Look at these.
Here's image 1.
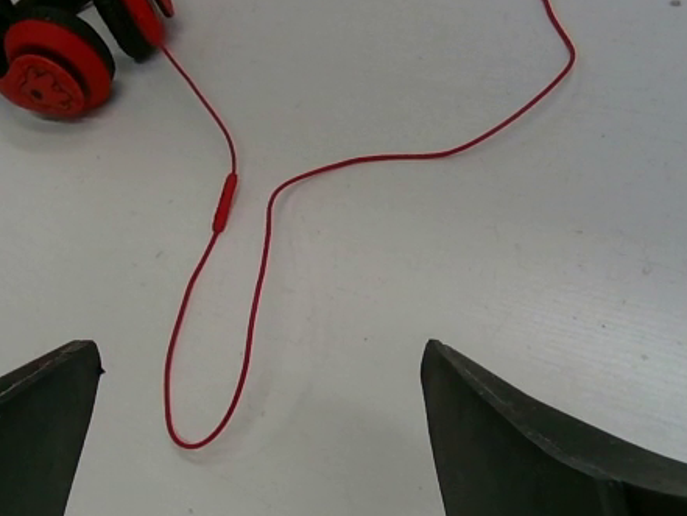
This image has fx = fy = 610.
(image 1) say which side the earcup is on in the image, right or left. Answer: Left.
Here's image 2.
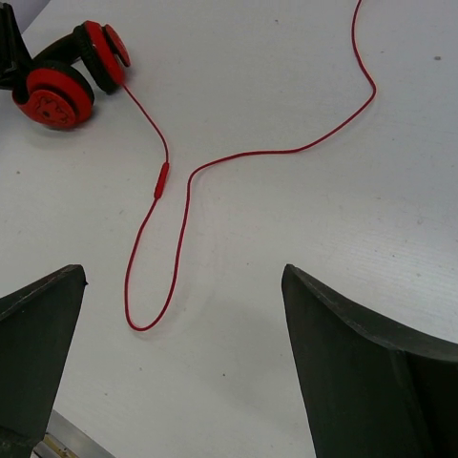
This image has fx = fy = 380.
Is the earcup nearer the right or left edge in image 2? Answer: Left.
